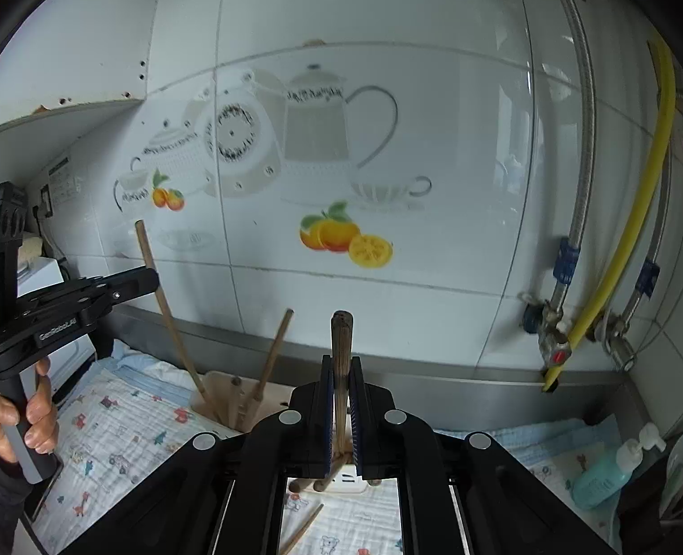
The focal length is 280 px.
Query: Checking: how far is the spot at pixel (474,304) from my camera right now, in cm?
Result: 28.5
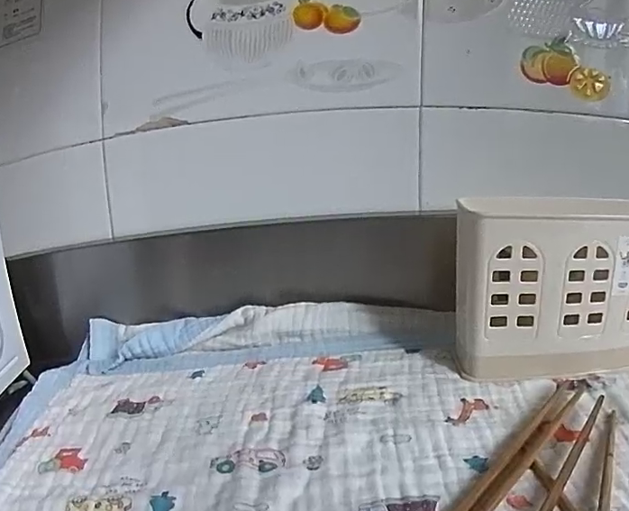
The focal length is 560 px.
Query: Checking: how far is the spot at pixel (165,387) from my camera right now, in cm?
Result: 47.4
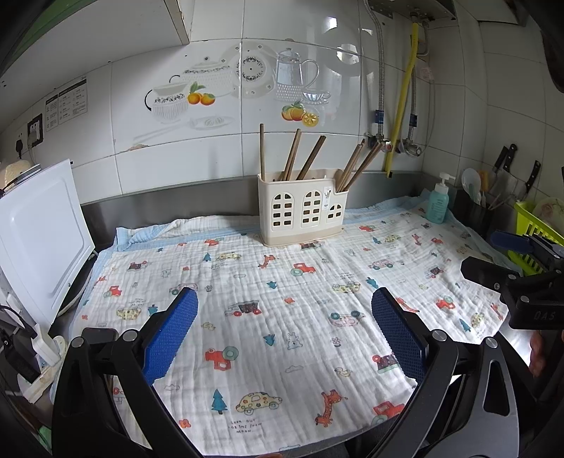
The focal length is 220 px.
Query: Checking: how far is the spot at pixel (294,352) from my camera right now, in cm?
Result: 24.6
